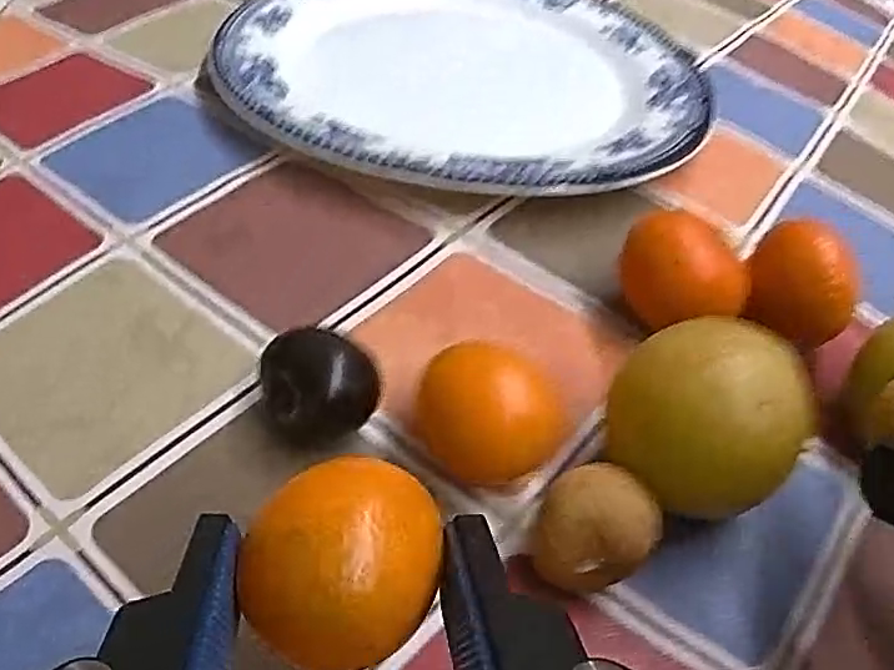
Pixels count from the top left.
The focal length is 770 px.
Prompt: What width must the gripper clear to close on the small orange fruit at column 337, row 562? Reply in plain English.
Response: I'd put it at 2.9 centimeters.

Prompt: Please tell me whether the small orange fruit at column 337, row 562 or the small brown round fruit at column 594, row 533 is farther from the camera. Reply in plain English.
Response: The small brown round fruit is the more distant one.

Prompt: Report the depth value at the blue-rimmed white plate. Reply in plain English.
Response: 31.4 centimeters.

